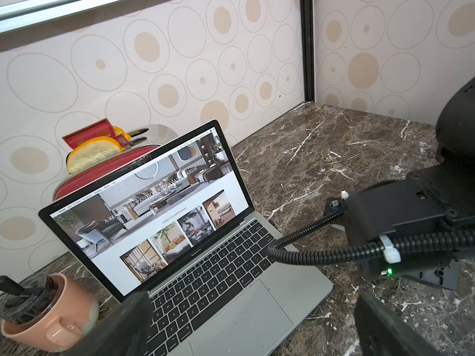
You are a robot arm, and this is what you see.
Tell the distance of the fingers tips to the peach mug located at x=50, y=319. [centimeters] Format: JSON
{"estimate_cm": 37.3}

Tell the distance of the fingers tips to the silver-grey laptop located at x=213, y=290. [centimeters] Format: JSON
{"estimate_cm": 29.9}

